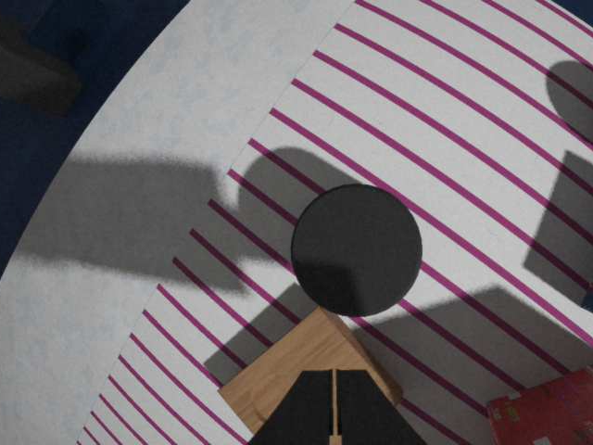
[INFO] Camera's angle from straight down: 18 degrees
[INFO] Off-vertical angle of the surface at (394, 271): 90 degrees
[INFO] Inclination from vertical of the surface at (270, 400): 90 degrees
